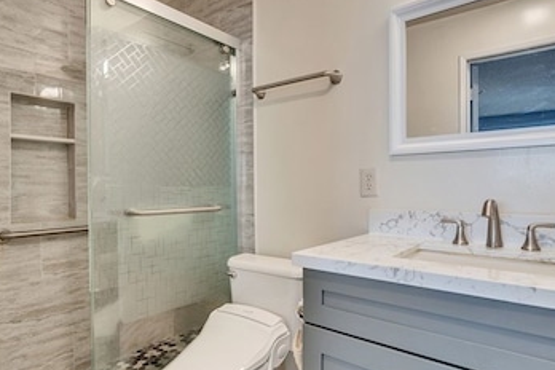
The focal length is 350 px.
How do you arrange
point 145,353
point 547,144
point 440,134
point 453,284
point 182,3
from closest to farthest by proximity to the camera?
point 453,284
point 547,144
point 440,134
point 145,353
point 182,3

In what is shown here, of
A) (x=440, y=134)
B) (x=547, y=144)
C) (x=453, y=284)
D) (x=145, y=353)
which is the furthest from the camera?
(x=145, y=353)

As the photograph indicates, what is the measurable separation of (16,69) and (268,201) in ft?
4.62

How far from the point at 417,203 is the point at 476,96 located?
424 millimetres

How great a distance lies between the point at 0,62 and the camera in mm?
1776

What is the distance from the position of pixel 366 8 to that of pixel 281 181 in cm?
85

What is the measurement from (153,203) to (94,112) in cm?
45

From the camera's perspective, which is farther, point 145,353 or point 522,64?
point 145,353

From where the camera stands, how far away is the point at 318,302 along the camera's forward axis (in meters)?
0.98

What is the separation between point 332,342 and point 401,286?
0.87 feet

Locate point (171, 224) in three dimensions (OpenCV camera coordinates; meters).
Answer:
(-0.49, 0.19, 1.70)

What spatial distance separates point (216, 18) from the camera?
206 centimetres

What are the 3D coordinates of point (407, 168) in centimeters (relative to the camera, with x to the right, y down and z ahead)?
(51, -6, 134)

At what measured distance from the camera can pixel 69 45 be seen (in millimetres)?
2010

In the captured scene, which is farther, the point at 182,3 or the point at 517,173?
the point at 182,3

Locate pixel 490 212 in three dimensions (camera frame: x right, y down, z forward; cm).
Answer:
(69, 9, 110)

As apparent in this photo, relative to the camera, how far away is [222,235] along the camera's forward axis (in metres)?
1.90

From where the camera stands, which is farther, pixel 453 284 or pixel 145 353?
pixel 145 353

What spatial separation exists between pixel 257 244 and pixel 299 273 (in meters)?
0.46

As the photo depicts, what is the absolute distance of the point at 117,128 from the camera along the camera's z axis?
1.50 metres

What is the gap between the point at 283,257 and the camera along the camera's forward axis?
1.75 metres

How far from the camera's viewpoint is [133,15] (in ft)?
5.14

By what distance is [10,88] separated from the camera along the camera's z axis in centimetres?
181
